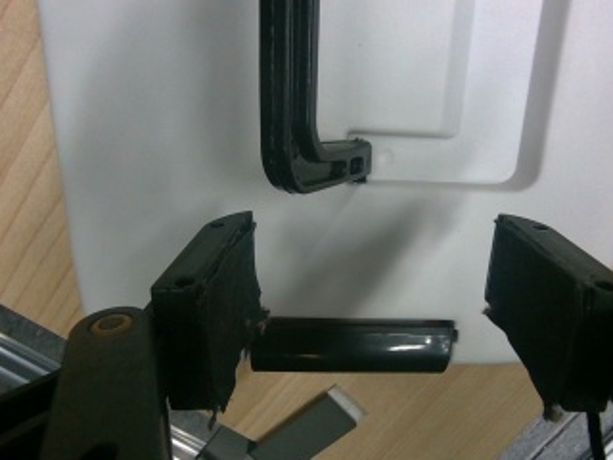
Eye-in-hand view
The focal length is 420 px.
Can you tell how far the short black clip at (353,345) is from the camera (meters)? Round it. Answer in JSON. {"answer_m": 0.14}
Can you tell how far the spot at (196,115) is from the camera (meters)? Round it. Answer in JSON. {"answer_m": 0.12}
Can you tell how far the spot at (460,267) is from the camera (meters)? Round it. Answer in JSON. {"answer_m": 0.13}
Can you tell how far the spot at (585,284) is from the camera (meters)? Round it. Answer in JSON. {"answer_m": 0.07}
Can you tell how far the spot at (550,204) is from the camera (meters)? Round it. Answer in JSON. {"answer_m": 0.13}
Can you tell how far the spot at (340,305) is from the camera (meters)? Round it. Answer in JSON. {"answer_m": 0.14}
